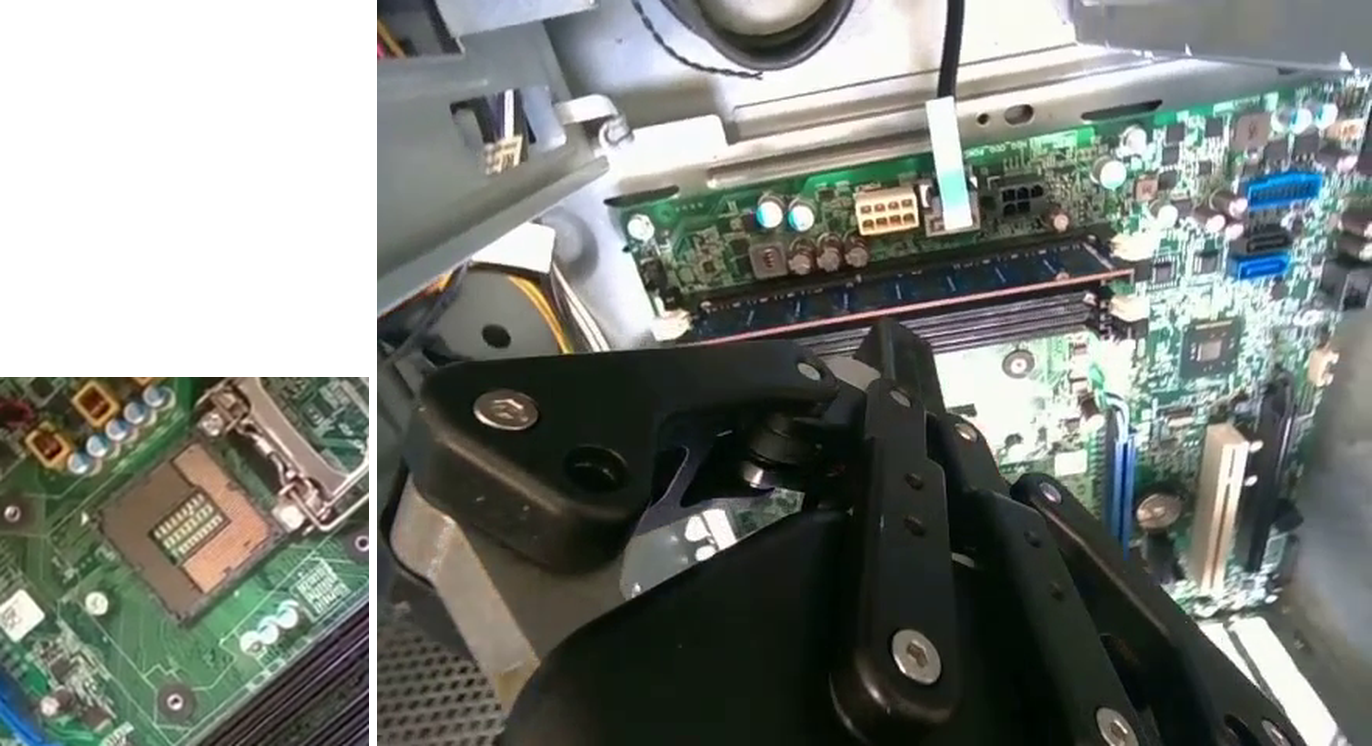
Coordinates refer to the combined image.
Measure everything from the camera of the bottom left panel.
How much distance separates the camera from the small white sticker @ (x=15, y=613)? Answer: 237 mm.
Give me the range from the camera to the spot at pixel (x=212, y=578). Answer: 220 mm.
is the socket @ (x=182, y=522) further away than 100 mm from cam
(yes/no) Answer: Yes.
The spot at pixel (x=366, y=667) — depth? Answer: 208 mm.
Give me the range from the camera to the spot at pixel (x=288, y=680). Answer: 213 mm.
